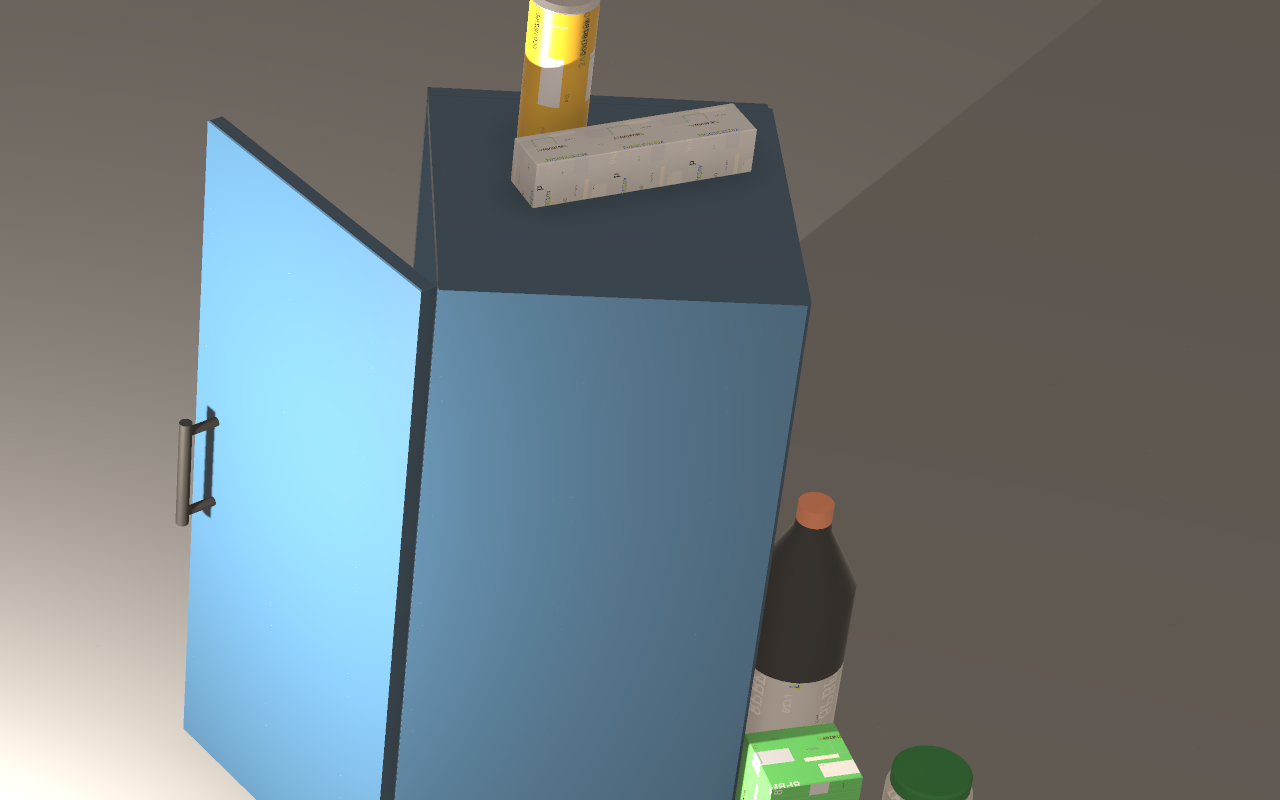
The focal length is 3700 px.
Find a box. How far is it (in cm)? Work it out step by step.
Location: (632, 155)
Edge pixels: (511, 175), (755, 134)
Apparent size = sqrt((755 - 511)**2 + (175 - 134)**2) = 247 px
Physical size ~ 19.3 cm
Distance = focal length * physical size / apparent size = 3700 * 19.3 / 247 = 289.1 cm
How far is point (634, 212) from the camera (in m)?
2.801
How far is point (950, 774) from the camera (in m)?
3.094
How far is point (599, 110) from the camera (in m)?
2.919
